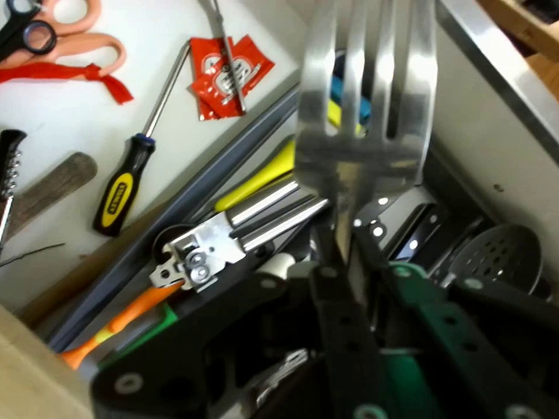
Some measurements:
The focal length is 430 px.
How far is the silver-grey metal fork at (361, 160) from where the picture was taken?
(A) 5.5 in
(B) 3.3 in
(A)
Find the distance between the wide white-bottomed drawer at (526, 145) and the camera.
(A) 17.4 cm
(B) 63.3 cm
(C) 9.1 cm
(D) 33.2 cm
(D)
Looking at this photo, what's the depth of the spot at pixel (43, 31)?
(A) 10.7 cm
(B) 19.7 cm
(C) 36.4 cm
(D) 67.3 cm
(C)
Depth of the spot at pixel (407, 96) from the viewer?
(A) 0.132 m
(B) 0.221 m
(A)
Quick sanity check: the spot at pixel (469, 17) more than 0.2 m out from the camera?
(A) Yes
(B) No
(A)
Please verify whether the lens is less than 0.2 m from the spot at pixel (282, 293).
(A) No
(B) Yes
(B)
